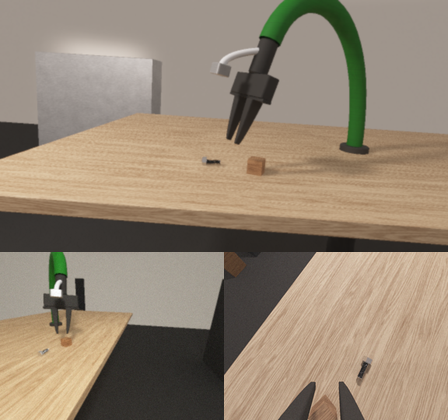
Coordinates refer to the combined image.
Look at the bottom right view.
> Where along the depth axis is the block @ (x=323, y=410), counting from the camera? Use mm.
approx. 157 mm
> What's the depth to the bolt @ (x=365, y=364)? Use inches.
approx. 7.6 in
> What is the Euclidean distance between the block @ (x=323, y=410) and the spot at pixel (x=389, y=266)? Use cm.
approx. 36.2 cm
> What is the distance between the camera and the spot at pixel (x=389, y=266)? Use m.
approx. 0.257 m
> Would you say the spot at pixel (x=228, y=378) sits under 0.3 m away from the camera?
yes
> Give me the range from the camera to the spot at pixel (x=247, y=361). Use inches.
approx. 7.6 in
